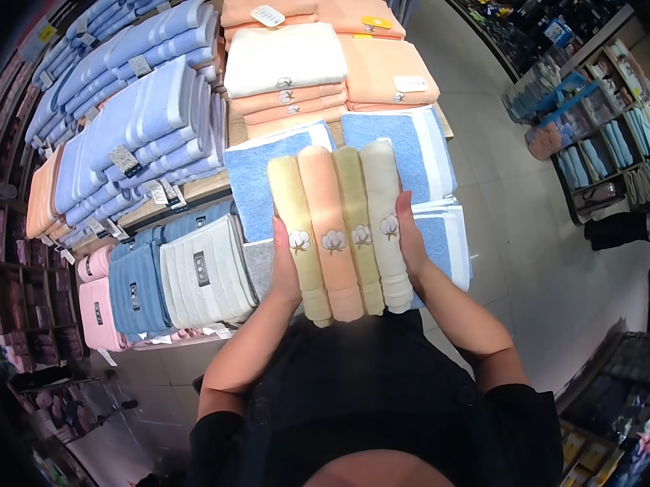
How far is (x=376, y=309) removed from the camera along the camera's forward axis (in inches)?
10.50

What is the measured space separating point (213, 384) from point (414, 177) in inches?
17.53

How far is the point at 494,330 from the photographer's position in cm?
26.6

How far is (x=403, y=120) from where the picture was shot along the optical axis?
39.2 cm

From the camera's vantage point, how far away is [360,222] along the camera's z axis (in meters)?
0.25

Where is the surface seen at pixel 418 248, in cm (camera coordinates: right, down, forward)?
(10.2, 0.5, 25.9)

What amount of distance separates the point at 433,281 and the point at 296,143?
295 millimetres

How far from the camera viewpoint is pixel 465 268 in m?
0.40

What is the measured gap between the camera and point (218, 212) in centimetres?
46.0

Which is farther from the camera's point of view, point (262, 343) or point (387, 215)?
point (262, 343)

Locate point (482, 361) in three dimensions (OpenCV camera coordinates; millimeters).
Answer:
(212, 165, 265)

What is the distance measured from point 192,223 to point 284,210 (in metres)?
0.32

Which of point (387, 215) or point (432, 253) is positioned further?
point (432, 253)

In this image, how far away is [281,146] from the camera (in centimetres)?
38.6

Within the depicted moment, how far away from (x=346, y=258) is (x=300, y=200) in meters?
0.07

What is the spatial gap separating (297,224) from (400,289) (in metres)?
0.13

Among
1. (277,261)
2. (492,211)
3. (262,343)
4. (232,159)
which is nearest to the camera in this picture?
(277,261)

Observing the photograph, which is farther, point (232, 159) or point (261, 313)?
point (232, 159)

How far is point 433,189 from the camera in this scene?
398 mm

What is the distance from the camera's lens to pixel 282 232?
0.818 feet

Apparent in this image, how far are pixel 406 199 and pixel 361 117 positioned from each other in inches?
9.00

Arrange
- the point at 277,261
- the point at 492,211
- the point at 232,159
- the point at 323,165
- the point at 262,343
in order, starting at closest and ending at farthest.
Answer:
the point at 323,165
the point at 277,261
the point at 262,343
the point at 232,159
the point at 492,211

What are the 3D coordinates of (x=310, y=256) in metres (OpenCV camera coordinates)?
(-0.015, 0.013, 0.250)
